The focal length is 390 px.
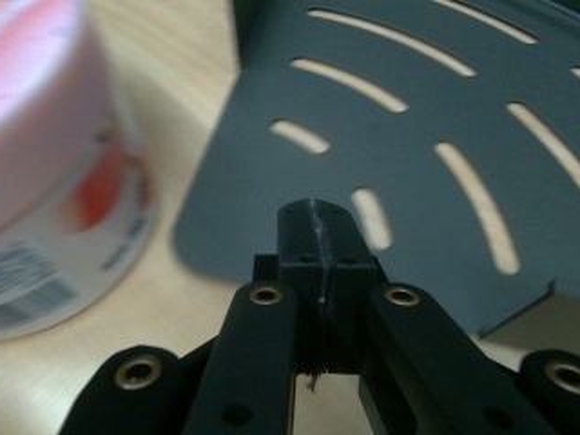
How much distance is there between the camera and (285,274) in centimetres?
8.0

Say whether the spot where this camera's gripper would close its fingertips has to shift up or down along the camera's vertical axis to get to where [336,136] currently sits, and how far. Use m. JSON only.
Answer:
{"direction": "up", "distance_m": 0.041}

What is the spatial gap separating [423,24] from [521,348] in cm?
16.3

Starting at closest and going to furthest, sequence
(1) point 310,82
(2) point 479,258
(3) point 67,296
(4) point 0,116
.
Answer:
1. (4) point 0,116
2. (3) point 67,296
3. (2) point 479,258
4. (1) point 310,82

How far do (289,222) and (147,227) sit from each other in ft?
0.207

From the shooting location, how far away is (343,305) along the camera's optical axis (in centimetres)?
8.0

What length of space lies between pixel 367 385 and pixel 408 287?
0.068ft

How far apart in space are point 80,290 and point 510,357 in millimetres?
117

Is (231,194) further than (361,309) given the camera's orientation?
Yes

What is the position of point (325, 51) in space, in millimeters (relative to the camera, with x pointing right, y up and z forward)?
(17, 78, 187)

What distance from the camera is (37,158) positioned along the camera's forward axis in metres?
0.080

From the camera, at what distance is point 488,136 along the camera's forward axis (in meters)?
0.159

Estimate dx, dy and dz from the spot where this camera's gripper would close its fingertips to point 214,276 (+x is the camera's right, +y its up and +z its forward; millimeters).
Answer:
(-28, -11, 15)

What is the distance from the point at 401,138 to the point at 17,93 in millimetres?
129

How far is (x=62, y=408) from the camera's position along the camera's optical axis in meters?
0.108

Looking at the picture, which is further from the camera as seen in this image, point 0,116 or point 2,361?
point 2,361

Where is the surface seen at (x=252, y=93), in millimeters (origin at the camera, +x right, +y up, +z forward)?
(-16, 54, 172)

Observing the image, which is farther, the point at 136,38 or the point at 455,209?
the point at 136,38

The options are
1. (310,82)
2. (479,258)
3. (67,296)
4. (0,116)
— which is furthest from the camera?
(310,82)

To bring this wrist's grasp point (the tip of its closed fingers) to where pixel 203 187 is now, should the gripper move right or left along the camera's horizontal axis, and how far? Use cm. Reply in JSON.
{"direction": "left", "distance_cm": 3.6}

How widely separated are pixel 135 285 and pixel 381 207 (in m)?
0.089

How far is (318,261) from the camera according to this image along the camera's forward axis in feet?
0.264

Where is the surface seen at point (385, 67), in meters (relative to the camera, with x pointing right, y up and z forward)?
(0.043, 0.068, 0.181)

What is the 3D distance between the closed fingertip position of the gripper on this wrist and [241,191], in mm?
43

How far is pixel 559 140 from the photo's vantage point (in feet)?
0.520

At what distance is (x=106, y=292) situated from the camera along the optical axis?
0.407ft

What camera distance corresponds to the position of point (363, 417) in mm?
105
